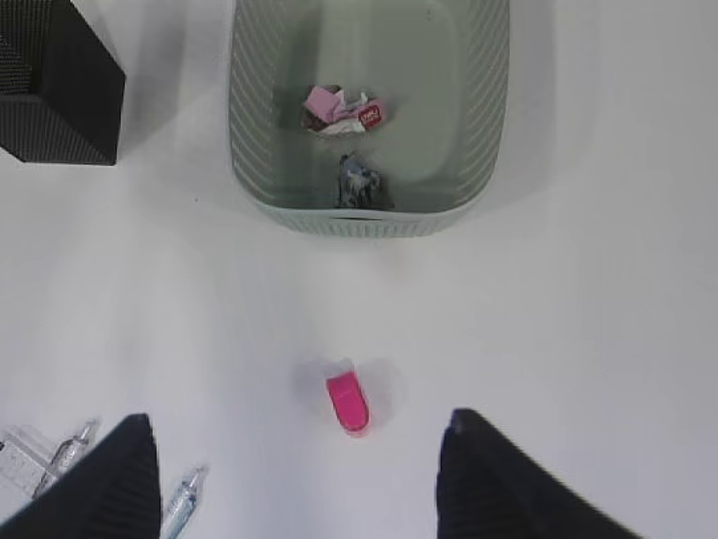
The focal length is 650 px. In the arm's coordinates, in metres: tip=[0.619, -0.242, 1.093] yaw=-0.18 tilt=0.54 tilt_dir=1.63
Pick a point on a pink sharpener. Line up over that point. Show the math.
Pink sharpener: at (345, 392)
Where the gripper would land: (350, 376)
Offset right in the image ≈ -0.002 m
Offset up in the image ≈ -0.010 m
Image right, in the arm's axes = (cos(yaw), sin(yaw)) = (cos(-0.18), sin(-0.18)) = (0.984, -0.179)
Image up, in the arm's axes = (-sin(yaw), cos(yaw)) = (0.179, 0.984)
Move = offset right × image right + offset up × image up = -0.002 × (0.984, -0.179) + (-0.010) × (0.179, 0.984) = (-0.004, -0.009) m
Target = tip + move = (0.619, -0.242) + (-0.004, -0.009) = (0.615, -0.251) m
Length of the move = √((-0.004)² + (-0.009)²) = 0.010 m
Lined up before the move (within 0.02 m)? 0.010 < 0.02, so yes
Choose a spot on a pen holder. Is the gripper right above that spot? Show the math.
Pen holder: at (21, 69)
Where the gripper would land: (350, 376)
Offset right in the image ≈ -0.232 m
Offset up in the image ≈ 0.217 m
Image right, in the arm's axes = (cos(yaw), sin(yaw)) = (cos(-0.18), sin(-0.18)) = (0.984, -0.179)
Image up, in the arm's axes = (-sin(yaw), cos(yaw)) = (0.179, 0.984)
Move = offset right × image right + offset up × image up = -0.232 × (0.984, -0.179) + 0.217 × (0.179, 0.984) = (-0.189, 0.255) m
Target = tip + move = (0.619, -0.242) + (-0.189, 0.255) = (0.430, 0.013) m
Length of the move = √((-0.189)² + 0.255²) = 0.317 m
Lined up (within 0.02 m)? 0.317 ≥ 0.02, so no
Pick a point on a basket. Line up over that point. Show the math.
Basket: at (431, 56)
Where the gripper would land: (350, 376)
Offset right in the image ≈ 0.059 m
Offset up in the image ≈ 0.220 m
Image right, in the arm's axes = (cos(yaw), sin(yaw)) = (cos(-0.18), sin(-0.18)) = (0.984, -0.179)
Image up, in the arm's axes = (-sin(yaw), cos(yaw)) = (0.179, 0.984)
Move = offset right × image right + offset up × image up = 0.059 × (0.984, -0.179) + 0.220 × (0.179, 0.984) = (0.097, 0.206) m
Target = tip + move = (0.619, -0.242) + (0.097, 0.206) = (0.716, -0.036) m
Length of the move = √(0.097² + 0.206²) = 0.228 m
Lined up before the move (within 0.02 m)? 0.228 ≥ 0.02, so no
